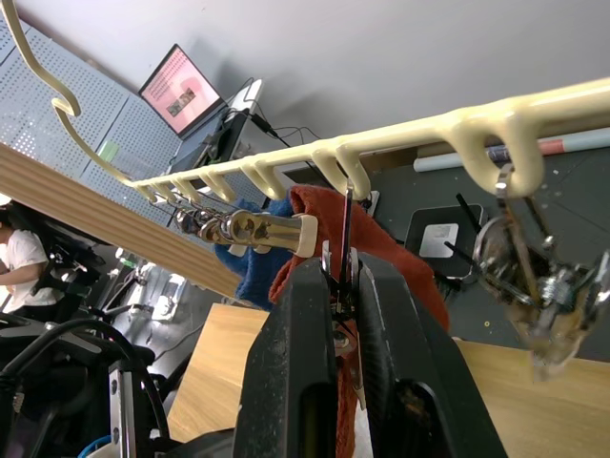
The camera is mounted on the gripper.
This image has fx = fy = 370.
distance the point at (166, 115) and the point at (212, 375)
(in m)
Estimated: 1.094 meters.
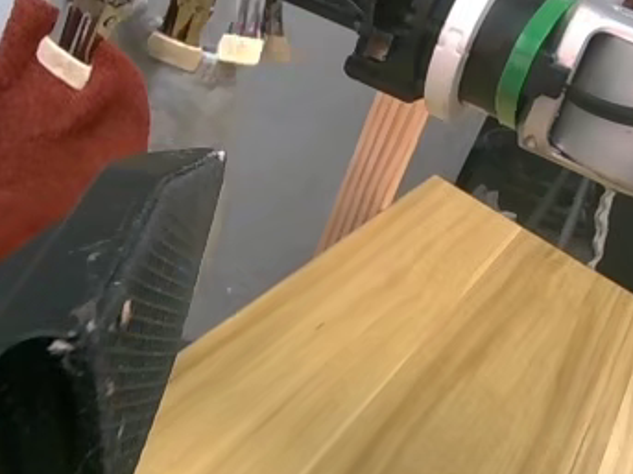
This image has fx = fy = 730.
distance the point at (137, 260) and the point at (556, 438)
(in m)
Estimated: 0.463 meters.
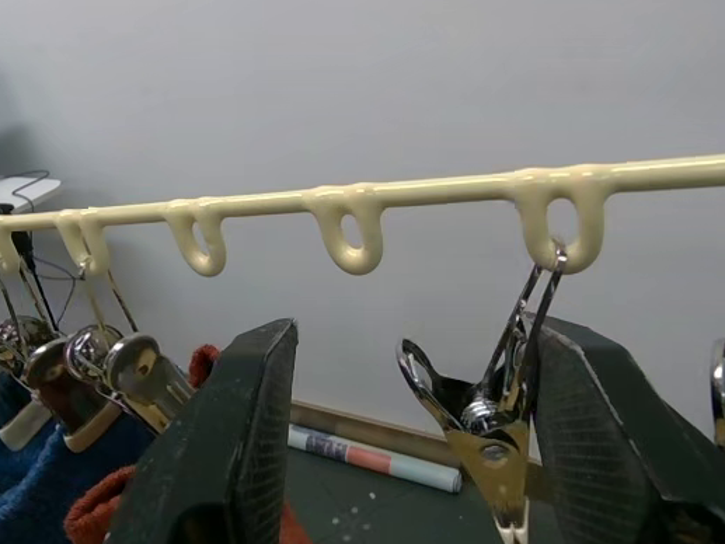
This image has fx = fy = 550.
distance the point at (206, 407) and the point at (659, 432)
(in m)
Estimated: 0.057 meters.
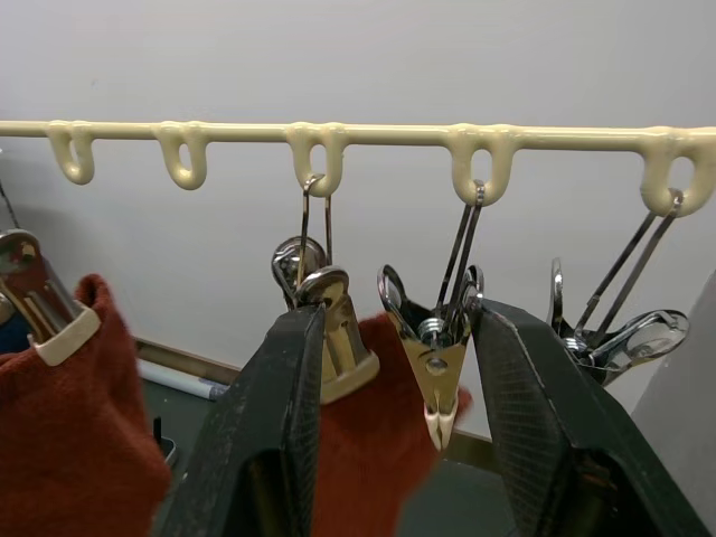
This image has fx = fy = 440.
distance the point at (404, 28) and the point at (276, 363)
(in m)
Estimated: 0.614 meters.
